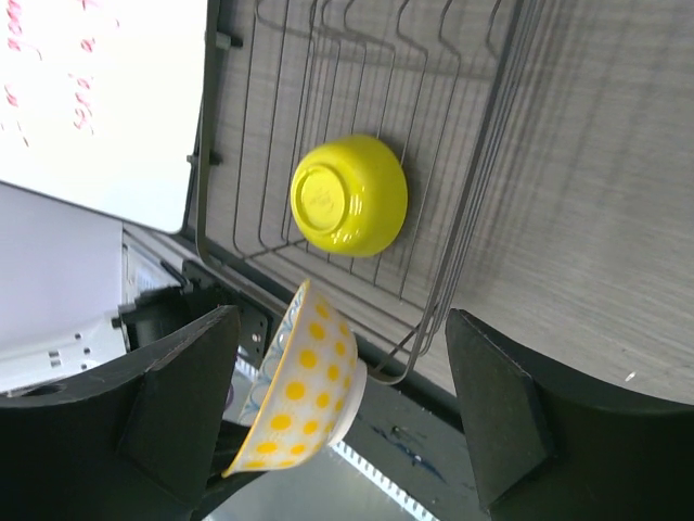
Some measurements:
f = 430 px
Operator: Where along the depth axis is the spot at pixel (x=106, y=193), counting from the camera? A rough figure will do.
Robot: Approx. 57 cm.
Operator: Where along the depth axis is the spot at pixel (x=427, y=415), counting from the camera? A rough figure will do.
Robot: Approx. 42 cm.
Operator: Where along the depth axis is the spot at pixel (x=570, y=155), counting from the camera? A rough figure will do.
Robot: Approx. 30 cm.
Operator: Where along the depth axis is the spot at pixel (x=503, y=159), counting from the camera? A rough figure will do.
Robot: Approx. 33 cm.
Operator: Where along the depth axis is the spot at pixel (x=472, y=45), counting from the camera? A rough figure will do.
Robot: Approx. 33 cm.
Operator: Where along the depth axis is the spot at pixel (x=646, y=127), counting from the camera? A rough figure will do.
Robot: Approx. 27 cm.
